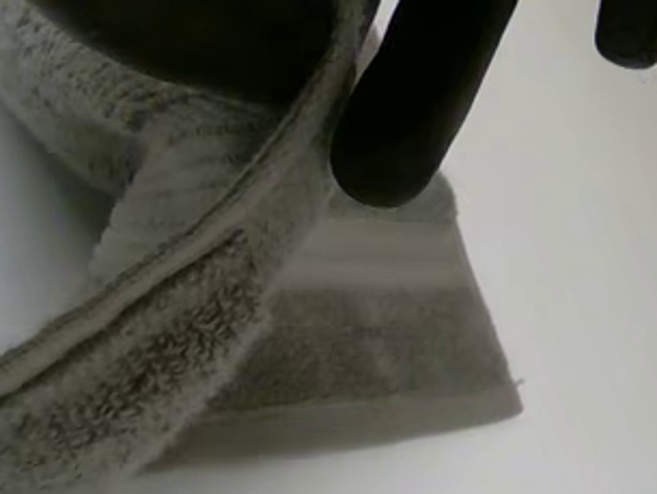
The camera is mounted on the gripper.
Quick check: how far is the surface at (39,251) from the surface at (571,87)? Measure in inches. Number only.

17.2

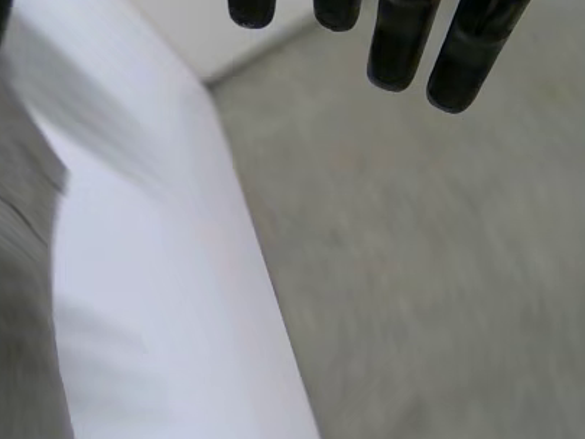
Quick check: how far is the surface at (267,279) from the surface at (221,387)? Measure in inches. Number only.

11.0

